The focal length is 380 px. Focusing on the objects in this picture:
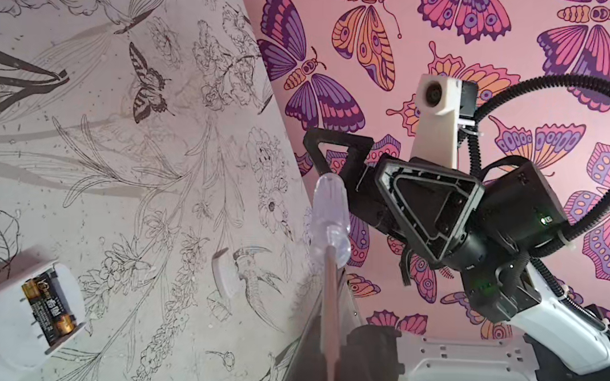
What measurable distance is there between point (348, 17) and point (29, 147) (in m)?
0.604

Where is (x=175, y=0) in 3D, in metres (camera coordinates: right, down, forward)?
(-0.181, -0.251, 0.531)

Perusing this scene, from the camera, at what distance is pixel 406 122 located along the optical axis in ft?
2.535

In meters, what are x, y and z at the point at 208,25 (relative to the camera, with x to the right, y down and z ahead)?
(-0.151, -0.246, 0.598)

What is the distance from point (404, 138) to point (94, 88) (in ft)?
1.892

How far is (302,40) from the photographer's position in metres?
0.787

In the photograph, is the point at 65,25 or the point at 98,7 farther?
the point at 98,7

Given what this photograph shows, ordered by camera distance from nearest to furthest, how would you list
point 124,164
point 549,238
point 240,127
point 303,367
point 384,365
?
1. point 303,367
2. point 549,238
3. point 124,164
4. point 384,365
5. point 240,127

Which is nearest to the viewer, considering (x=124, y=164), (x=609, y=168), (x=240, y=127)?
(x=124, y=164)

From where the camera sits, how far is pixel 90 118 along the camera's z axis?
14.55 inches

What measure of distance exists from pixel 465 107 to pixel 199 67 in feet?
1.263

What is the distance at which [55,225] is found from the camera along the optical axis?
32.1 centimetres

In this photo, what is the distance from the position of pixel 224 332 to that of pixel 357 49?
1.792ft

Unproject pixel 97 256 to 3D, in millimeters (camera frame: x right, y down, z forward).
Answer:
(-176, 51, 350)

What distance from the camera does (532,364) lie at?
0.533 m

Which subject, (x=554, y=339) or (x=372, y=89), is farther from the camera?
(x=372, y=89)

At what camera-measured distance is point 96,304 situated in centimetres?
34.0

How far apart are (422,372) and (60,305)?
446mm

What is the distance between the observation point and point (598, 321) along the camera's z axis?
0.466 meters

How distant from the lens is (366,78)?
2.531 ft

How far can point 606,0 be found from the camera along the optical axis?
603 millimetres

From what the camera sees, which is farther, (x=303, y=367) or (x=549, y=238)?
(x=549, y=238)

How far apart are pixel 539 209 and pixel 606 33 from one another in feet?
1.695
